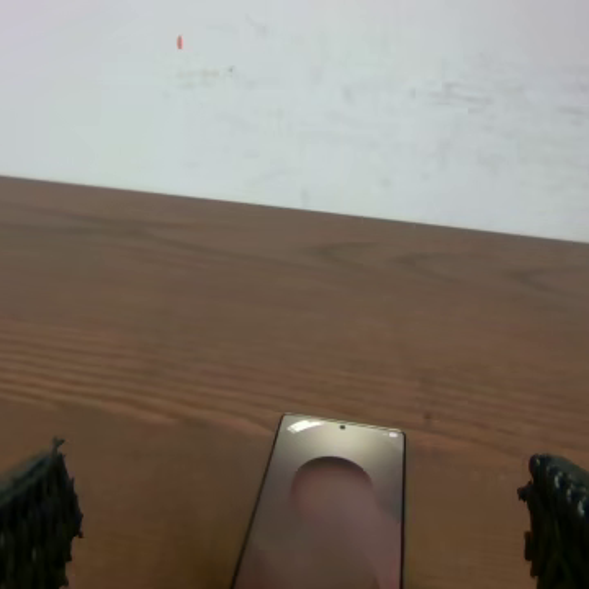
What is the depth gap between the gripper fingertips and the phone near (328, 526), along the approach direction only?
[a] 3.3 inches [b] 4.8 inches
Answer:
[b]
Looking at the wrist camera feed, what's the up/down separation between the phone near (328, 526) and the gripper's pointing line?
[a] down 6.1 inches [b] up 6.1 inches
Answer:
[a]
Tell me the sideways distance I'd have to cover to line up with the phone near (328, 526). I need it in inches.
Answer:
Right 0.3 inches.
